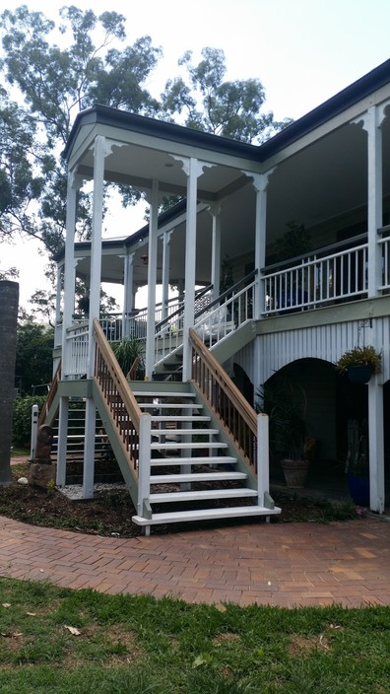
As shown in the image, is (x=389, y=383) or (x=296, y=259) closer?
(x=296, y=259)

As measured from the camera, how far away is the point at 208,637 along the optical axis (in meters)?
2.94

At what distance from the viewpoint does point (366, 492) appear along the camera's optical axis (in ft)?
21.6

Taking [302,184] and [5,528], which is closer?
[5,528]

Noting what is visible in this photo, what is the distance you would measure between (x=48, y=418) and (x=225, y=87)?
74.3 feet

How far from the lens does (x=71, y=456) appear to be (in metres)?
9.56

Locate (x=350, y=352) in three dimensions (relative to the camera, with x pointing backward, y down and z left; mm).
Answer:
(-6609, 66, -1898)

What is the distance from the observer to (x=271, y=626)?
3.06 metres

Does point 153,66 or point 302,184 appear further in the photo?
point 153,66

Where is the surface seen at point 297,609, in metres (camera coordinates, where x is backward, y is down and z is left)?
(-3.32, 1.61, -0.63)

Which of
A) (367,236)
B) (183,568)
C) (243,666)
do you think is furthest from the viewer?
(367,236)

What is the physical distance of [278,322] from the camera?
8.16m

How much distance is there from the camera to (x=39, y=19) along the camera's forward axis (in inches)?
991

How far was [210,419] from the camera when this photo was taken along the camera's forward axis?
22.3 ft

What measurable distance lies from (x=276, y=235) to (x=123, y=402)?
27.4ft

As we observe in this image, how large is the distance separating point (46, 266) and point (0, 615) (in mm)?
26681

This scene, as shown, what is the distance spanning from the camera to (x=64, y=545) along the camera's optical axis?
4715mm

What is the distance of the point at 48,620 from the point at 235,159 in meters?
7.23

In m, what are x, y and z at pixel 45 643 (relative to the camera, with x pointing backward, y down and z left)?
(-2.79, 1.53, 0.77)

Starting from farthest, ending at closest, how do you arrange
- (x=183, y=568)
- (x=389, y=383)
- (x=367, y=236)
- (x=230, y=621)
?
(x=389, y=383), (x=367, y=236), (x=183, y=568), (x=230, y=621)

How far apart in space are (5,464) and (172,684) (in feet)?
18.8

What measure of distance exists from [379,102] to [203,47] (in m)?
23.7

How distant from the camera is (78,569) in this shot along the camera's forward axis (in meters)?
4.05
